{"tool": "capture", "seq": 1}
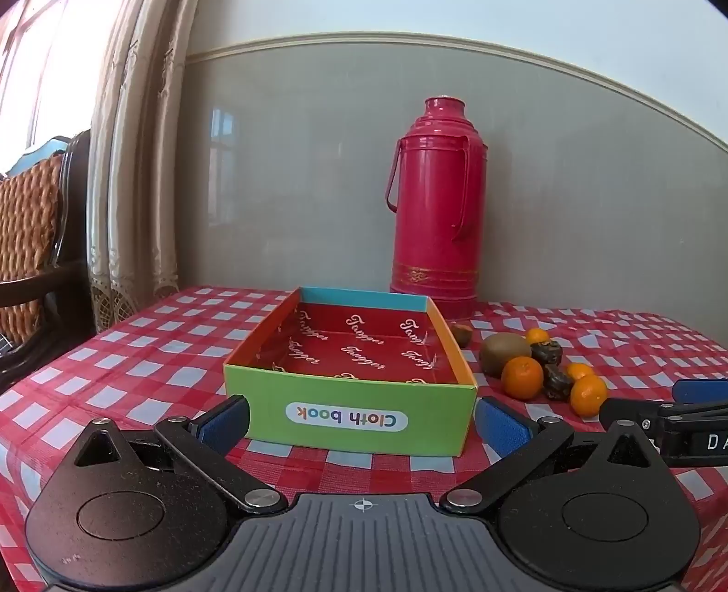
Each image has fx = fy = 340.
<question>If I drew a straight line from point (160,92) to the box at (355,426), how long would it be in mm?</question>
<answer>From point (160,92) to the box at (355,426) it is 744 mm.</answer>
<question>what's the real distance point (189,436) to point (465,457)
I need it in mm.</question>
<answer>From point (189,436) to point (465,457) it is 196 mm.</answer>
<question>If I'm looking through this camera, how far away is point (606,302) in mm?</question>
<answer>Measured from the camera, point (606,302) is 648 mm away.</answer>
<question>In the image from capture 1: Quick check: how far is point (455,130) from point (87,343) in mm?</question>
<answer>Point (455,130) and point (87,343) sit about 603 mm from each other.</answer>
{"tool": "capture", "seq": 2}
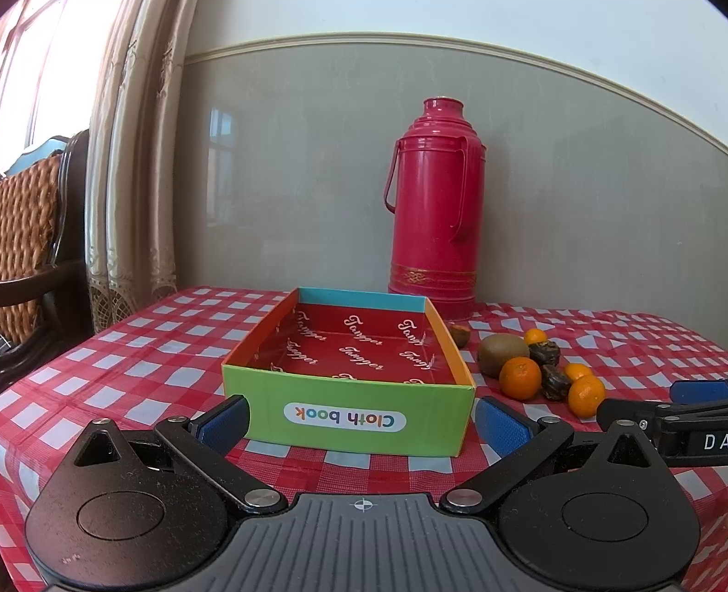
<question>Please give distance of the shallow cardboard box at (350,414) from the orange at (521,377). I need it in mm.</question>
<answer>The estimated distance from the orange at (521,377) to the shallow cardboard box at (350,414) is 172 mm.</answer>
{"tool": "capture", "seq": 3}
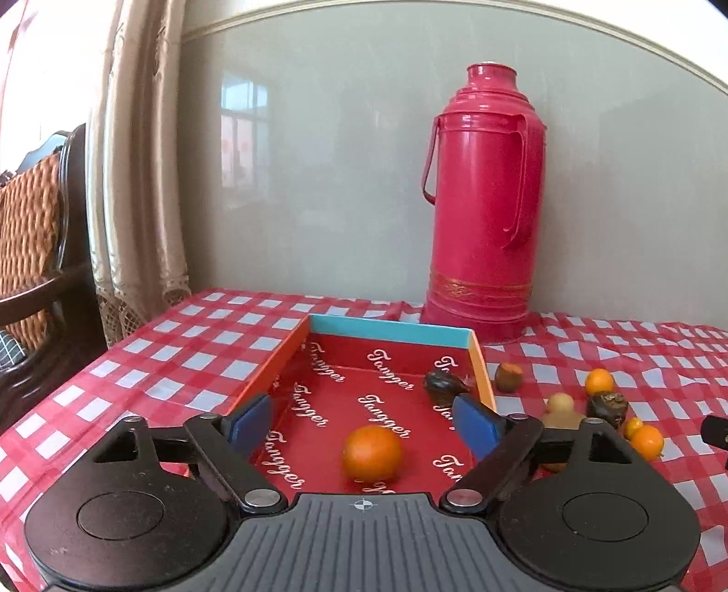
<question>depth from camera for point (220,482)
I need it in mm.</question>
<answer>From the viewpoint of this photo, point (220,482) is 63 mm away.</answer>
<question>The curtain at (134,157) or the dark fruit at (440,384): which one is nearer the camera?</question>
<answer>In this photo, of the curtain at (134,157) and the dark fruit at (440,384), the one closer to the camera is the dark fruit.</answer>
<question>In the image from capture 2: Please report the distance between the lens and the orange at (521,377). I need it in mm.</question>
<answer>The orange at (521,377) is at a depth of 287 mm.</answer>
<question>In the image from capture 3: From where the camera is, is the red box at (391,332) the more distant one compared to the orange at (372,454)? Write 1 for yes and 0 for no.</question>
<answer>1</answer>
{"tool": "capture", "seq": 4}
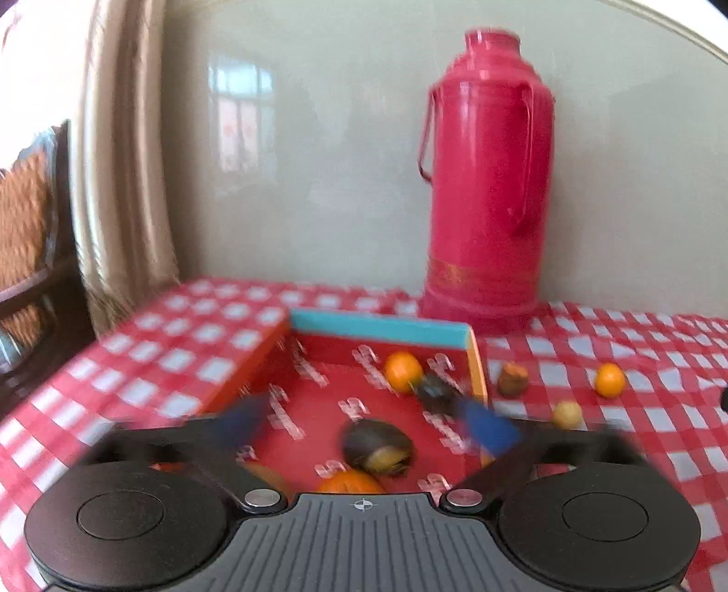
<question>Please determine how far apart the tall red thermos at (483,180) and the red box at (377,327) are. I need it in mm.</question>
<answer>Going straight from the tall red thermos at (483,180) to the red box at (377,327) covers 184 mm.</answer>
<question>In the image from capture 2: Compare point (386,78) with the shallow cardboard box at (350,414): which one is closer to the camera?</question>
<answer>Looking at point (386,78) and the shallow cardboard box at (350,414), what sits nearer the lens is the shallow cardboard box at (350,414).</answer>
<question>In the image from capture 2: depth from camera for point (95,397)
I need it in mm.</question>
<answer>The range from the camera to point (95,397) is 233 mm.</answer>
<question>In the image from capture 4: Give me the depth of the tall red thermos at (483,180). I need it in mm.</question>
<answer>The depth at the tall red thermos at (483,180) is 324 mm.</answer>
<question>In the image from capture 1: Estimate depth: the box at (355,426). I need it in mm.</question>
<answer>From the lens, the box at (355,426) is about 210 mm away.</answer>
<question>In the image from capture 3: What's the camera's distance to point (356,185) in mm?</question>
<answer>The distance between the camera and point (356,185) comes out to 546 mm.</answer>
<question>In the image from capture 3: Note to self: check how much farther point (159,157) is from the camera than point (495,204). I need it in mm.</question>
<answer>Behind point (495,204), at a greater camera distance, sits point (159,157), by 143 mm.</answer>
